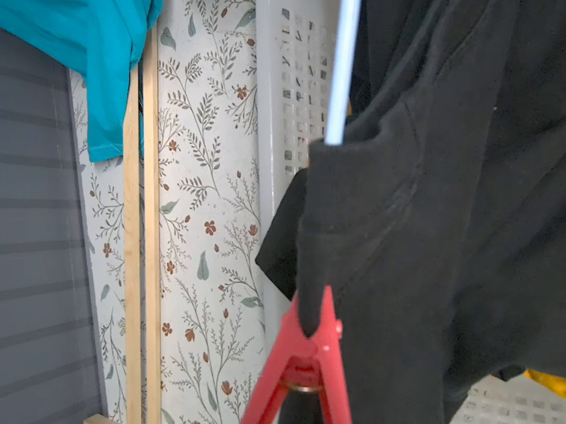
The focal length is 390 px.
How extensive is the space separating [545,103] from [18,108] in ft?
2.054

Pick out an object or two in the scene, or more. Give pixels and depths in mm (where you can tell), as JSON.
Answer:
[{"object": "black t-shirt", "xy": [517, 159], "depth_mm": 180}, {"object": "blue hanger", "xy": [349, 18]}, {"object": "red clothespin", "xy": [304, 369], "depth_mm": 93}]

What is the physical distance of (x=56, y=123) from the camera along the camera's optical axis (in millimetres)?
604

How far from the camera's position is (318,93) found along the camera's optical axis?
12.16 inches

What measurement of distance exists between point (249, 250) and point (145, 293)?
0.525 ft

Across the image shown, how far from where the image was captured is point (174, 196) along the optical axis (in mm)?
475

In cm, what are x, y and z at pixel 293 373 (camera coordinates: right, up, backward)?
(0.3, -3.7, -9.2)

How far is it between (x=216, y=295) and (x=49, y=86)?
16.29 inches

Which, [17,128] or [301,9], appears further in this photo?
[17,128]

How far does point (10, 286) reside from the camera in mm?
516

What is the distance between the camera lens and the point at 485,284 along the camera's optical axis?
20.1cm

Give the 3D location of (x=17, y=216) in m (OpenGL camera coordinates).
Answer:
(-0.358, -0.007, -0.538)

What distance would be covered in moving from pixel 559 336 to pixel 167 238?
406 mm

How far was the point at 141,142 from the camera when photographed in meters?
0.479

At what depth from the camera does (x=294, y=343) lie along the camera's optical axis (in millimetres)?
93

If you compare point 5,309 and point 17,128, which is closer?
point 5,309

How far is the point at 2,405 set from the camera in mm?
486

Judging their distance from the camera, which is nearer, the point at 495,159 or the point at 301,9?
the point at 495,159
